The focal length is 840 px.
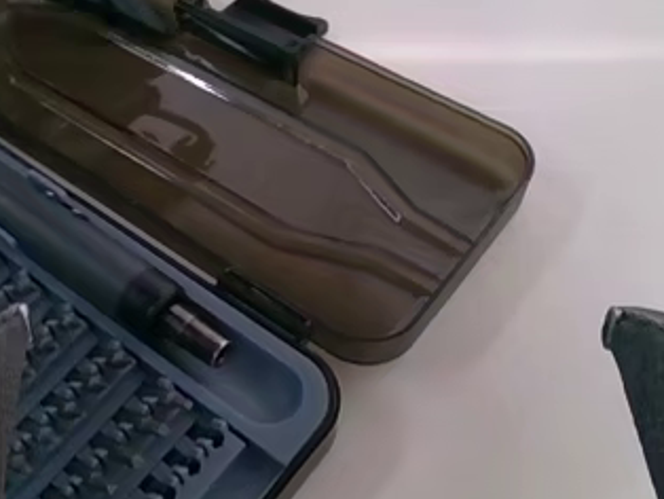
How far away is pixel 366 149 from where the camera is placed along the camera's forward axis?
9.80 inches

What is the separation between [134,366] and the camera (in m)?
0.20

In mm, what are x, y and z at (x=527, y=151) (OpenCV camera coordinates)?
(54, -27, 248)

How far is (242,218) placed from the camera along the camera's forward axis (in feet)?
0.77

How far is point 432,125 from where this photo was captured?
0.26 m

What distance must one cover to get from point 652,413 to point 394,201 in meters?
0.14

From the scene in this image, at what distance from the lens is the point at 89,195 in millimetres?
241

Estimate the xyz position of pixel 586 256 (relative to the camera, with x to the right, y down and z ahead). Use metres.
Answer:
(0.067, 0.002, 0.237)

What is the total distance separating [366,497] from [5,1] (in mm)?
209

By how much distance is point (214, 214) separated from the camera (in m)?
0.23

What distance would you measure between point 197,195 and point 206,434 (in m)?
0.07

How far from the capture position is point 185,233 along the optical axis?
232 millimetres

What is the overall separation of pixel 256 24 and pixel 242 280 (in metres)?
0.10

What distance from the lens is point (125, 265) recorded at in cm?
21.1

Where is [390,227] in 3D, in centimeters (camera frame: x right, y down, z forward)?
(1.5, -0.6, 23.2)

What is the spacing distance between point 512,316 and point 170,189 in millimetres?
101

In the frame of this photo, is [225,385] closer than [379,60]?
Yes

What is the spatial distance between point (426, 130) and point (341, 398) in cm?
8.7

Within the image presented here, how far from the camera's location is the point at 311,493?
0.20 meters
